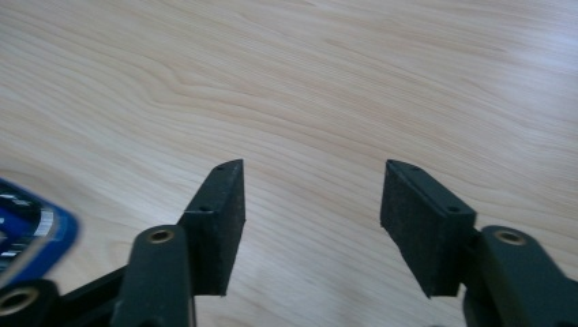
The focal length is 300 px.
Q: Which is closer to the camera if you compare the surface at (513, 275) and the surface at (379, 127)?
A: The surface at (513, 275).
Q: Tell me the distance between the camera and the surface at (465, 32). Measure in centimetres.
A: 26.4 cm.
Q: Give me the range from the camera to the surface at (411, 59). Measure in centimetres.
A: 23.9 cm.
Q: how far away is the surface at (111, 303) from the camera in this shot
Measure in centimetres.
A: 6.1 cm.
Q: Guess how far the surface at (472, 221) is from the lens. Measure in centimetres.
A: 6.9 cm.
